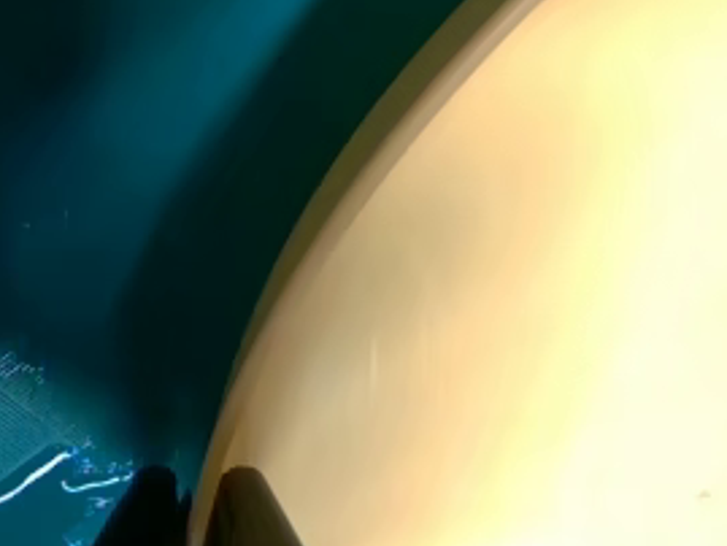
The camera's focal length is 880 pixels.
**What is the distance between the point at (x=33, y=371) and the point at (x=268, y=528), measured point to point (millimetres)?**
~31 mm

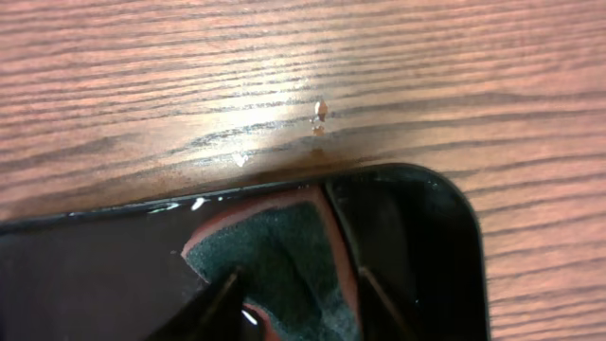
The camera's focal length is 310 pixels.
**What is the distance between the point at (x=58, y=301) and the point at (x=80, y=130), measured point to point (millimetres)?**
~73 mm

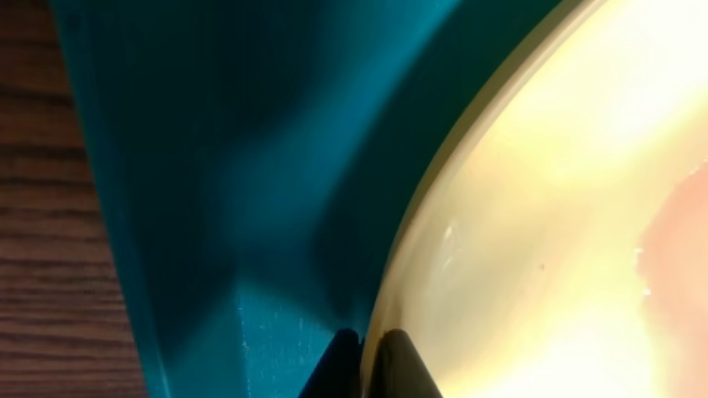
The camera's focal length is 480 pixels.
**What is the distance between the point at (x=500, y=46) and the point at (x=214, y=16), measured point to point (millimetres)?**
~44 mm

